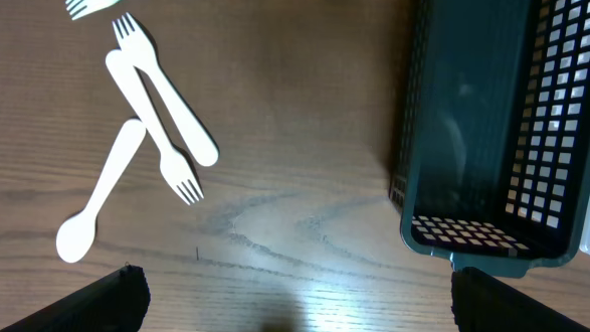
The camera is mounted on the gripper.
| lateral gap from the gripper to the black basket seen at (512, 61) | 0.20 m right |
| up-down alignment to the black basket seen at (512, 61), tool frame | 0.03 m up |
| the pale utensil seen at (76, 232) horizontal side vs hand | left |
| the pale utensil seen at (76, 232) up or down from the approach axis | down |
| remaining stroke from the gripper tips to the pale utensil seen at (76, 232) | 0.19 m |
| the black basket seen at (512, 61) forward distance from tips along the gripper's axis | 0.24 m |
